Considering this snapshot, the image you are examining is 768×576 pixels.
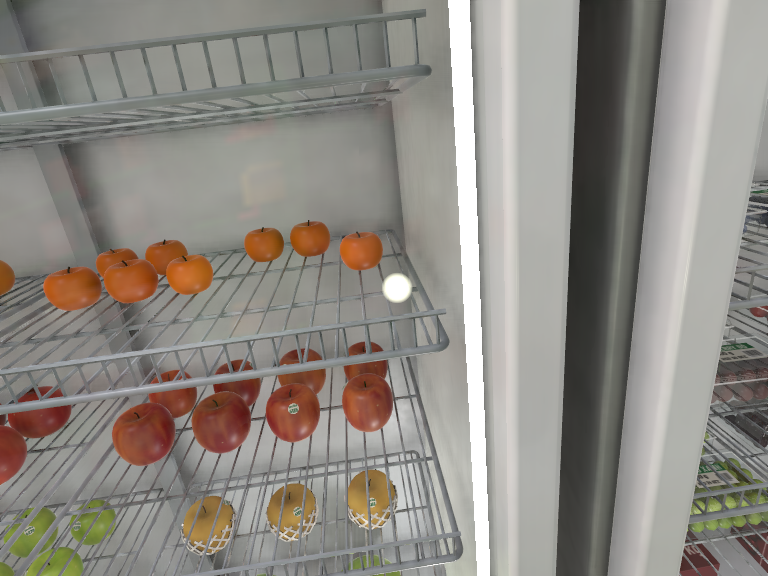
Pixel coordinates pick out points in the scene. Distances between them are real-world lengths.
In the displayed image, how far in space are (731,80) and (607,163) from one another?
7.7 cm

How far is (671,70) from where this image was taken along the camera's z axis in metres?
0.233

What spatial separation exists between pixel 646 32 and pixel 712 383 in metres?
0.216

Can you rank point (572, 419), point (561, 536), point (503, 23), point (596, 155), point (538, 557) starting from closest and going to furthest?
point (503, 23) → point (596, 155) → point (538, 557) → point (572, 419) → point (561, 536)

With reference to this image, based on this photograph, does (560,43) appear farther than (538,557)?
No

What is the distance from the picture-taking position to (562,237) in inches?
9.13

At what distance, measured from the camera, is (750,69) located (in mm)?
210

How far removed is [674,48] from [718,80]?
0.107ft

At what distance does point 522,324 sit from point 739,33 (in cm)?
17.2

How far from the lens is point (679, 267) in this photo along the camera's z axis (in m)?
0.248

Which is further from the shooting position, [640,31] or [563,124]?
[640,31]

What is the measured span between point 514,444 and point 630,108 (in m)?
0.218

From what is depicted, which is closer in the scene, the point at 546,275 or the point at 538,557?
the point at 546,275

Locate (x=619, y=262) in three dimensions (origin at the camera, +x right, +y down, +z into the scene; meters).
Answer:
(0.158, -0.017, 0.289)

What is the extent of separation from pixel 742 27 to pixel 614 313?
0.565 ft

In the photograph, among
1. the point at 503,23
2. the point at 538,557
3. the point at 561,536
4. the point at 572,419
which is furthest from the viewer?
the point at 561,536

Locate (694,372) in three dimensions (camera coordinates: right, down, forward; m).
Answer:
(0.195, 0.053, 0.270)

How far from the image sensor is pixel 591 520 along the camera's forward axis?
1.234ft

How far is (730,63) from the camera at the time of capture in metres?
0.208

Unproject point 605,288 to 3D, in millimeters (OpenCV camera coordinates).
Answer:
(156, 0, 304)

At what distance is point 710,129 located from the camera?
0.219 meters

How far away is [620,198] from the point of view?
275mm

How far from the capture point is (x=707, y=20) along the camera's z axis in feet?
0.677
